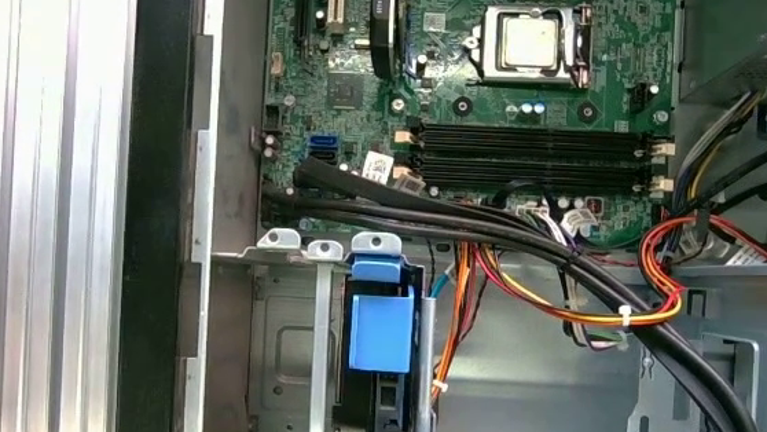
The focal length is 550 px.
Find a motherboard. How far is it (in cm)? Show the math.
Location: (451, 72)
Opposite edges: (267, 80), (670, 96)
Span in pixels = √((670 − 267)² + (96 − 80)²) = 403 px
True span ≈ 24.5 cm
Depth = focal length × true span / span in pixels = 550 × 24.5 / 403 = 33.4 cm
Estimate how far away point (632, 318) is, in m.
0.24
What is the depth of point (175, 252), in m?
0.17
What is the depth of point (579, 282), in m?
0.27
